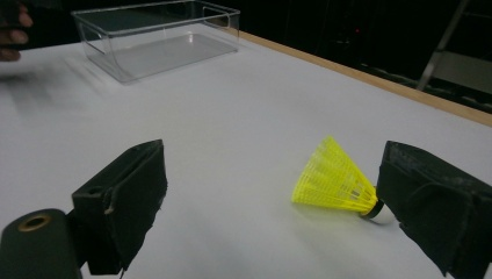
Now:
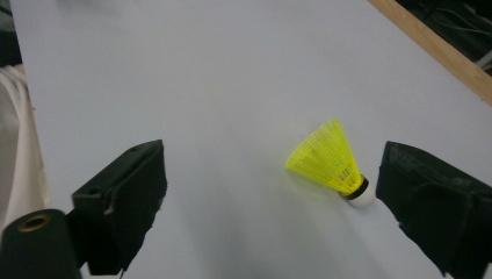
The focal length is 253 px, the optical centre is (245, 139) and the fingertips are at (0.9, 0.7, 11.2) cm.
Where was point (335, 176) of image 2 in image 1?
[347, 197]
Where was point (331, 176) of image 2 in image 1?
[342, 198]
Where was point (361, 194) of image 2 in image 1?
[381, 210]
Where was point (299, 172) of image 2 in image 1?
[309, 205]
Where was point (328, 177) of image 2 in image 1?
[340, 200]
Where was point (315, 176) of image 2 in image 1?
[324, 202]
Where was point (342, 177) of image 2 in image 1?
[355, 196]
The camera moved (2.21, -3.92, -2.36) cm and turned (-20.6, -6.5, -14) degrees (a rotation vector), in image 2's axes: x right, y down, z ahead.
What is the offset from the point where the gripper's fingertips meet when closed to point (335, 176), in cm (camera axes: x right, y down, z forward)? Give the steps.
In image 1: (347, 197)
Lens distortion: small
With the camera's turn undone = (347, 197) rotated by (20.6, 6.5, 14) degrees = (371, 133)
Disparity in y = 133 - 176 = -43 px
Pixels from centre = 133 - 139 = -6 px
Depth = (focal length * move down - pixels from centre * move ahead) / disparity = (253 * (-3.92) - (-6) * (-2.36)) / (-43) = (-991.76 - 14.16) / (-43) = -1005.92 / (-43) = 23.4 cm
Right of the camera = (x - centre x) * depth / focal length = (335 - 245) * 23.4 / 253 = 8.3 cm
Down from the camera = (y - centre y) * depth / focal length = (176 - 139) * 23.4 / 253 = 3.4 cm
From the fingertips = (right, down, depth) - fingertips = (8.3, 3.4, 23.4) - (0.9, 0.7, 11.2) = (7.4, 2.7, 12.2) cm
Between the fingers? no
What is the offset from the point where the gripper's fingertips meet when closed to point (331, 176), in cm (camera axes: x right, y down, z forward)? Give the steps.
In image 1: (342, 198)
Lens distortion: small
With the camera's turn undone = (342, 198) rotated by (20.6, 6.5, 14) degrees = (366, 133)
Disparity in y = 133 - 176 = -43 px
Pixels from centre = 133 - 139 = -6 px
Depth = (focal length * move down - pixels from centre * move ahead) / disparity = (253 * (-3.92) - (-6) * (-2.36)) / (-43) = (-991.76 - 14.16) / (-43) = -1005.92 / (-43) = 23.4 cm
Right of the camera = (x - centre x) * depth / focal length = (331 - 245) * 23.4 / 253 = 8.0 cm
Down from the camera = (y - centre y) * depth / focal length = (176 - 139) * 23.4 / 253 = 3.4 cm
From the fingertips = (right, down, depth) - fingertips = (8.0, 3.4, 23.4) - (0.9, 0.7, 11.2) = (7.1, 2.7, 12.2) cm
Between the fingers? no
